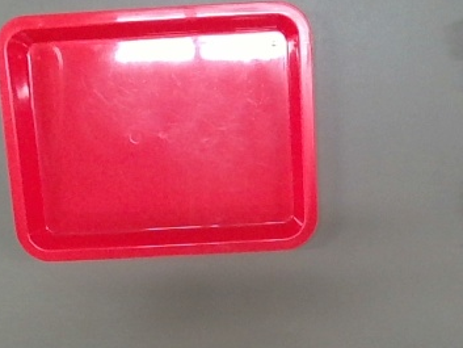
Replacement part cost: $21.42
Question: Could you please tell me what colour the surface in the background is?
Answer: The background surface is grey.

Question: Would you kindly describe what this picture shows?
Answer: The picture shows an empty, shallow red tray with rounded corners resting on a plain grey surface.

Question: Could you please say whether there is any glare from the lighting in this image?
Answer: Yes, there is a bright white reflection of light near the top of the shiny object.

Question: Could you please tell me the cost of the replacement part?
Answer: It costs $21.42.

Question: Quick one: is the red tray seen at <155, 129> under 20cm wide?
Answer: no

